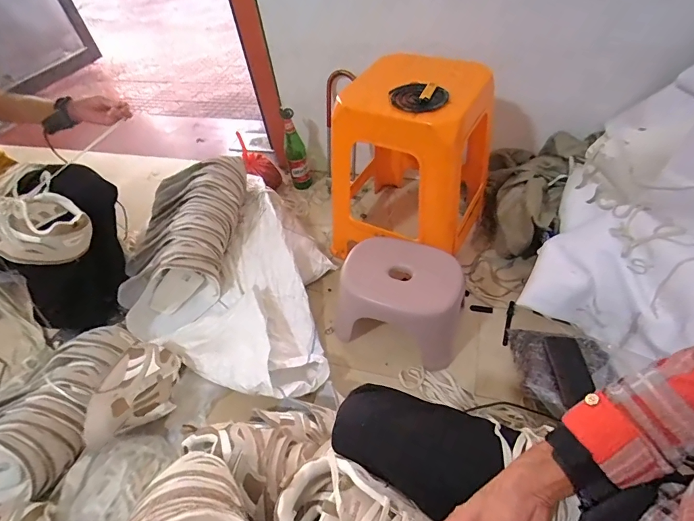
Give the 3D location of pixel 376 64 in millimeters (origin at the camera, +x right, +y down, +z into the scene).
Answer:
(64, -429, 821)

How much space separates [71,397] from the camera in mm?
803

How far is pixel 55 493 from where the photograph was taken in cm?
73.7

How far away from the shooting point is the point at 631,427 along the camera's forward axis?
34.0 centimetres

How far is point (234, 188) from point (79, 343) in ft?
1.837

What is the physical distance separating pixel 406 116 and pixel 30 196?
81.6 centimetres

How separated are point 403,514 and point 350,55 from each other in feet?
3.912

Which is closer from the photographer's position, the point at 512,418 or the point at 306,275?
the point at 512,418

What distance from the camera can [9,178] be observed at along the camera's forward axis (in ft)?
3.096

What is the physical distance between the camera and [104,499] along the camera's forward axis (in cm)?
71.3

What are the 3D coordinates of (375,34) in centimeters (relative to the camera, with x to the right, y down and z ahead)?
(9.1, -71.9, 119.1)

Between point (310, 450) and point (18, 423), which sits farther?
point (18, 423)

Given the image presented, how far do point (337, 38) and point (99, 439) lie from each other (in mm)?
1175

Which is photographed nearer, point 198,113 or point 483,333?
point 483,333

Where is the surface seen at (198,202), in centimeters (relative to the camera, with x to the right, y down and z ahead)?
(-40.2, -15.8, 101.8)

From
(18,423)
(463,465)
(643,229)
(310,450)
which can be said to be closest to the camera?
(463,465)

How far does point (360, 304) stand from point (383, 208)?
560mm

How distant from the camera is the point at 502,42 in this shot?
1010 millimetres

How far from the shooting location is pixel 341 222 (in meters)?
1.075

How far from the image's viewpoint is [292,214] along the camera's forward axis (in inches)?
50.67

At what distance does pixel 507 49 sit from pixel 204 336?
114.8cm

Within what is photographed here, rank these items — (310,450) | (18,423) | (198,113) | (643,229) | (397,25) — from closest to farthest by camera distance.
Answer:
(310,450) → (18,423) → (643,229) → (397,25) → (198,113)

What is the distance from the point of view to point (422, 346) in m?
0.899
